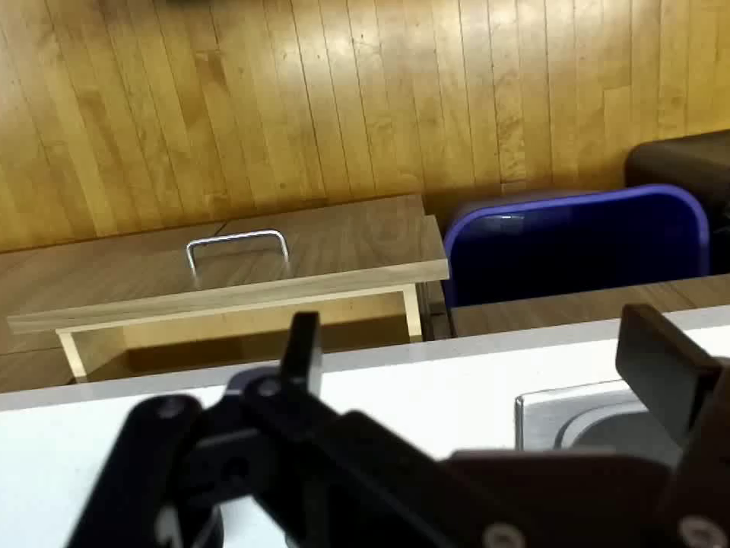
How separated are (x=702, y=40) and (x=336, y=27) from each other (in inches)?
30.35

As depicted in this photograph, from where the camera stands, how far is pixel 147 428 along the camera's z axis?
0.10 metres

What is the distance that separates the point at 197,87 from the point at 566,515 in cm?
130.2

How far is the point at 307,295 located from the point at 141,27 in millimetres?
968

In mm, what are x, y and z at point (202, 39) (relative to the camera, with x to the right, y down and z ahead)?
(-352, -509, 1197)

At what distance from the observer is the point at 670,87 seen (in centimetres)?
119.7

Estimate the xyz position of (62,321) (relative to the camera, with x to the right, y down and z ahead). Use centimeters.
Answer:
(-29.7, 4.7, 54.7)

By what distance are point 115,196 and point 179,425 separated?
1.37 meters

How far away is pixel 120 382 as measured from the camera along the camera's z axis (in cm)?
54.3

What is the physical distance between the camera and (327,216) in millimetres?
1148

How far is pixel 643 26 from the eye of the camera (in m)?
1.16

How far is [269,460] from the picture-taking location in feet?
0.35

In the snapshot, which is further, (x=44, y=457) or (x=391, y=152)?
(x=391, y=152)

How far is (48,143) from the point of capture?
1.29 m

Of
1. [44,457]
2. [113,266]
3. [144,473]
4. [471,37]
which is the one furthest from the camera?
[471,37]

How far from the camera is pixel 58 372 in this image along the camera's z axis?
2.160ft

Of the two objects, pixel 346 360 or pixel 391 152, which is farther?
pixel 391 152

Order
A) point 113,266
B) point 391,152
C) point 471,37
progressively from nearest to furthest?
1. point 113,266
2. point 471,37
3. point 391,152

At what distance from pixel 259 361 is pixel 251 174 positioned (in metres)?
0.73

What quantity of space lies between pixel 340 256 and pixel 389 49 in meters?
0.79

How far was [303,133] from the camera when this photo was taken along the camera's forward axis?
1261mm

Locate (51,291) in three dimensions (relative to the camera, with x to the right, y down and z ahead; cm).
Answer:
(-33.7, 1.8, 59.7)

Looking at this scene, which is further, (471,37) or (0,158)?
(0,158)
